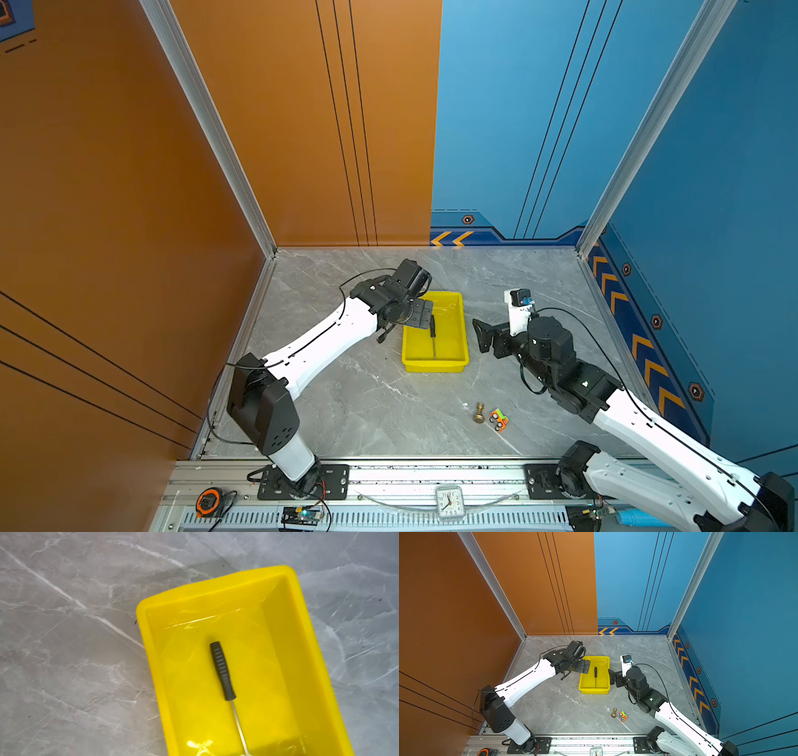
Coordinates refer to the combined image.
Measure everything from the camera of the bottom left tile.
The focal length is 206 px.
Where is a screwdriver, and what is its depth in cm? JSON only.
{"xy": [222, 671], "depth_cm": 26.5}
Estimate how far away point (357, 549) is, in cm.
31.3
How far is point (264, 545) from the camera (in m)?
0.314
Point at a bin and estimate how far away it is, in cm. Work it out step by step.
Location: (319, 655)
Opposite edges: (163, 729), (332, 687)
Size in pixels = √((332 − 163)² + (729 − 687)²) = 174 px
Physical size ≈ 17.5 cm
Depth = focal length × physical size / size in pixels = 206 × 17.5 / 174 = 20.7 cm
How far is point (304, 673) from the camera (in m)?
0.231
